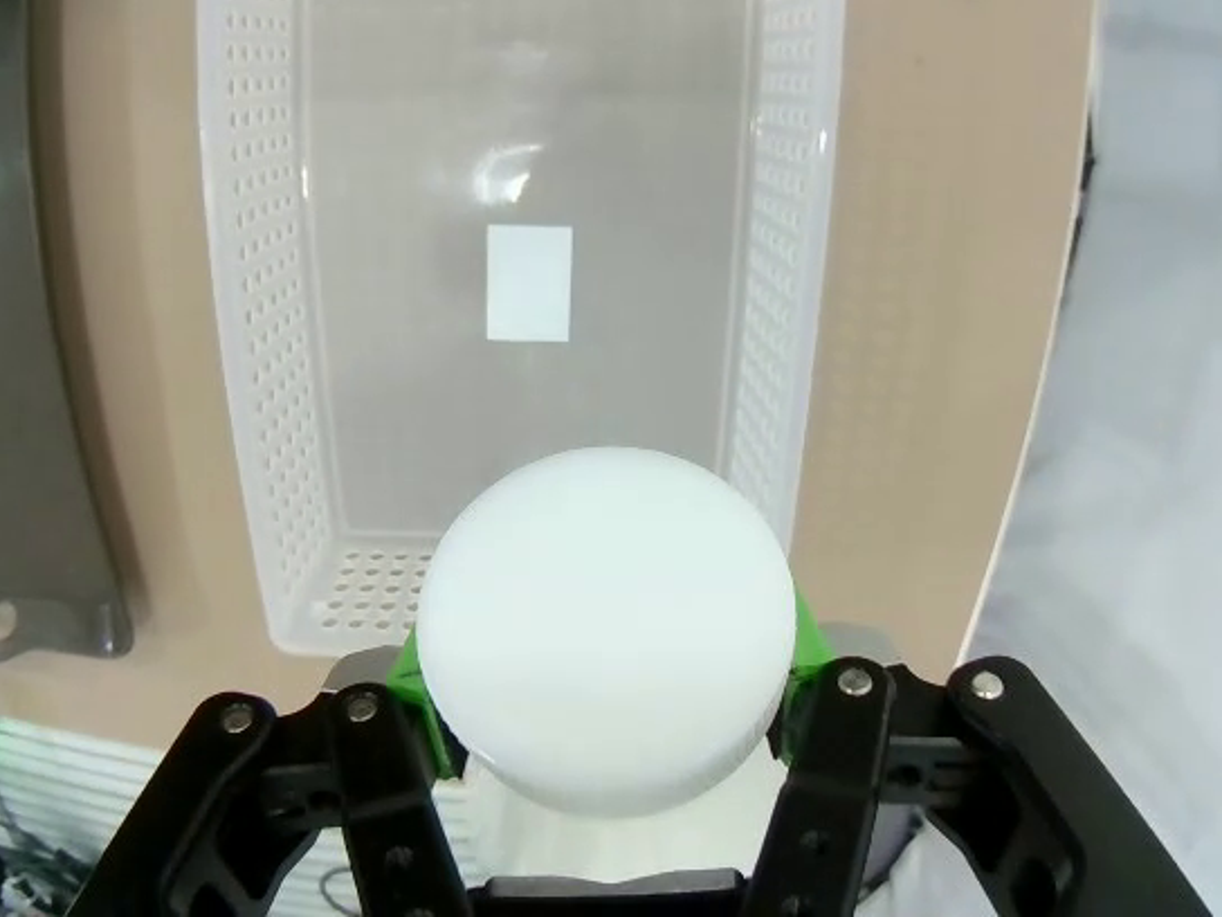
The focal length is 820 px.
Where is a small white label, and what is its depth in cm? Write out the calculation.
Position in the image: (531, 279)
Opposite edges: (529, 225), (529, 342)
Size in pixels = 342 - 225 = 117 px
Real size ~ 5.0 cm
Depth = focal length * real size / size in pixels = 820 * 5.0 / 117 = 35.0 cm
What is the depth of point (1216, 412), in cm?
80.5
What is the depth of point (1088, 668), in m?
1.043
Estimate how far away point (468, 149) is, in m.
0.318
